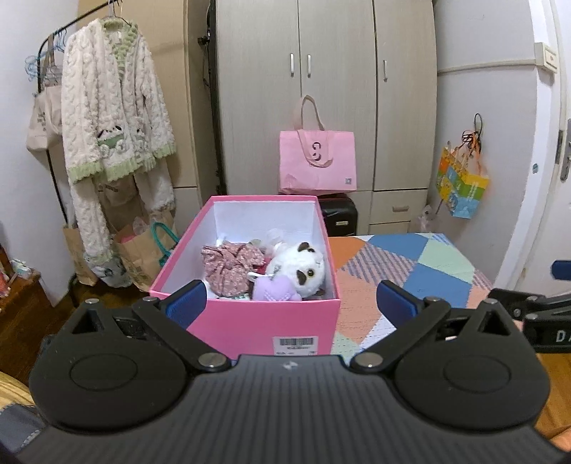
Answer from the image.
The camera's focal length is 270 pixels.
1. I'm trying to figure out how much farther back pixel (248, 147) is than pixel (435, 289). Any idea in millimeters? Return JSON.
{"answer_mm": 735}
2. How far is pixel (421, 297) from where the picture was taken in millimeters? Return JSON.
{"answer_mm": 394}
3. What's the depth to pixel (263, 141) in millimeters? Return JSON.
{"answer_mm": 1138}
